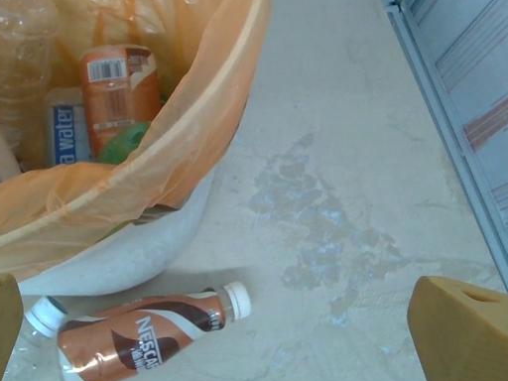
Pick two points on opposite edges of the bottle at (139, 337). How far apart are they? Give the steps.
Real size ~ 16.3 cm
Opposite edges: (59, 363), (250, 302)
Apparent size = sqrt((250 - 59)**2 + (363 - 302)**2) = 201 px
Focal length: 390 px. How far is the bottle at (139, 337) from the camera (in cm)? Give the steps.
Distance = focal length * real size / apparent size = 390 * 16.3 / 201 = 31.6 cm
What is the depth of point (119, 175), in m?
0.11
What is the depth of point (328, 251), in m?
0.40
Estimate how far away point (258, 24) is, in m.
0.14
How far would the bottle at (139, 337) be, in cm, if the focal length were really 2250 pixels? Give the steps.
Distance = focal length * real size / apparent size = 2250 * 16.3 / 201 = 182.5 cm
